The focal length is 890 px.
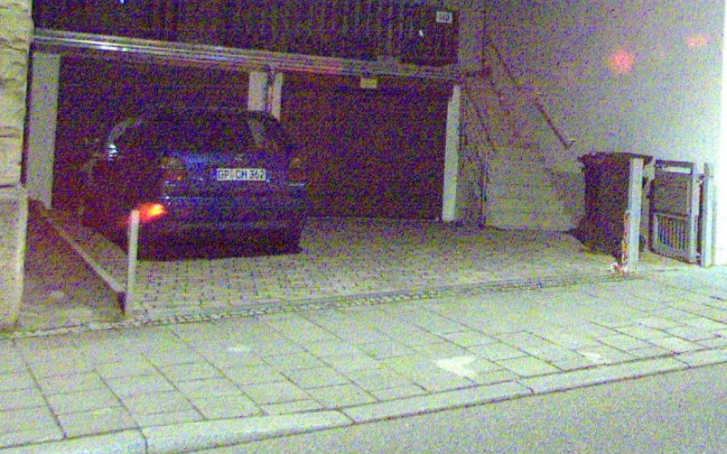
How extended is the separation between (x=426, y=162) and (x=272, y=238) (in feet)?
17.2

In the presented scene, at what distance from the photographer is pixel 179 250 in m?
8.73

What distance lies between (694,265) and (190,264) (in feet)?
15.3

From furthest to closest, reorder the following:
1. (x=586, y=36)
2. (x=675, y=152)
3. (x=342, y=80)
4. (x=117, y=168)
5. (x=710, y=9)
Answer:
(x=342, y=80) > (x=586, y=36) > (x=675, y=152) > (x=710, y=9) > (x=117, y=168)

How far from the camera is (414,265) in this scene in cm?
819

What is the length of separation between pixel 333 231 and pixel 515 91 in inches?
214

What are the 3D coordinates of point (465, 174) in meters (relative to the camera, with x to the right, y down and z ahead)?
(1.52, -0.74, 12.97)

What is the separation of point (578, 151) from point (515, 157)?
3.32m

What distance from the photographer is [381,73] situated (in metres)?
13.1

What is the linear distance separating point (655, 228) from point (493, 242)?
1811 mm

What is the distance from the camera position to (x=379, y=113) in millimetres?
13341

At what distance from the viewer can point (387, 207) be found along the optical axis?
1355 centimetres

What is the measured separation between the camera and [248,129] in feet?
27.3

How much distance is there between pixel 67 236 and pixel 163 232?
43.6 inches

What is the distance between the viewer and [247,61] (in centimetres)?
1276

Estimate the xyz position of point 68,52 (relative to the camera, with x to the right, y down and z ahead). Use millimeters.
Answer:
(-3955, -2270, 12086)

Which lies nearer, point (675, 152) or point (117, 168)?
point (117, 168)

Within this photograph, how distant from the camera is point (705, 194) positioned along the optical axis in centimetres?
868

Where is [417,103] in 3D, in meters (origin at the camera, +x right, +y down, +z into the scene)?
(0.84, -1.82, 13.53)

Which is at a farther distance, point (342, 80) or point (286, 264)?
point (342, 80)

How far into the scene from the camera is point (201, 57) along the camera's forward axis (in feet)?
41.2

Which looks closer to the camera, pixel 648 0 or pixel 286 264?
pixel 286 264

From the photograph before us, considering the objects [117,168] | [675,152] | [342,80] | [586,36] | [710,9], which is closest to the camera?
[117,168]
